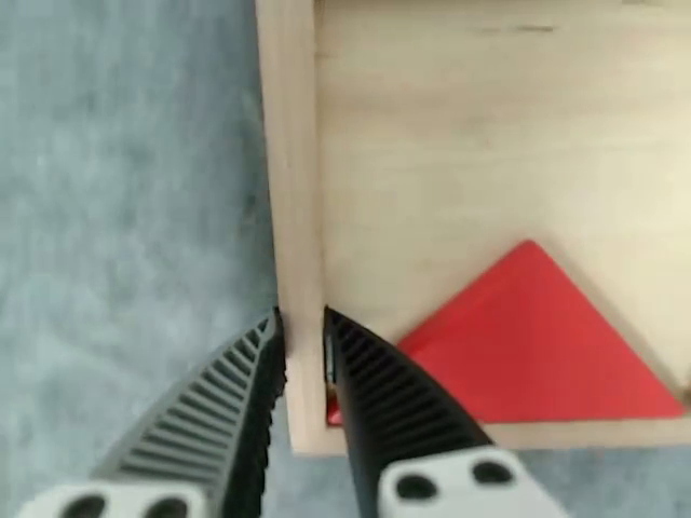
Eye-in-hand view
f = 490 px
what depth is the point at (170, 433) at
3.4 inches, roughly.

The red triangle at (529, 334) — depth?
5.5 inches or so.

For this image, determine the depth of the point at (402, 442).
It's roughly 3.3 inches from the lens.

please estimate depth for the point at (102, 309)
Roughly 5.5 inches from the viewpoint.

